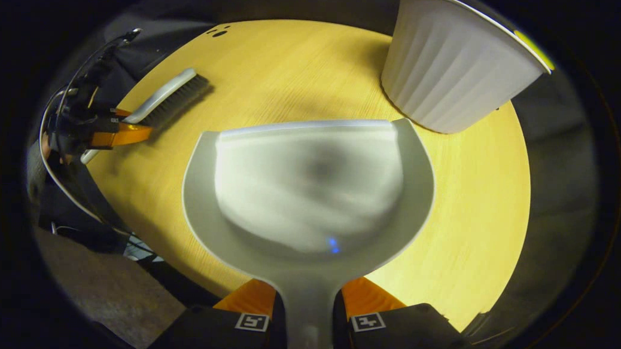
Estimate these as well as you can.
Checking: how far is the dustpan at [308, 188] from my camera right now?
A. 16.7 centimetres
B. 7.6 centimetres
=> A
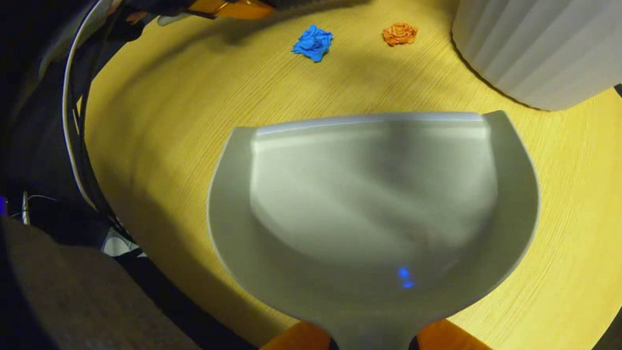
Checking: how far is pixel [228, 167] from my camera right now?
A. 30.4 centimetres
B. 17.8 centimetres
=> B
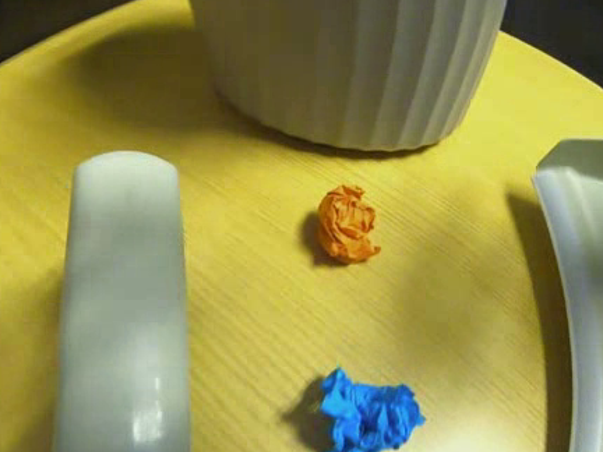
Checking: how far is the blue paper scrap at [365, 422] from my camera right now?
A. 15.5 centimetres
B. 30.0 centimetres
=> A
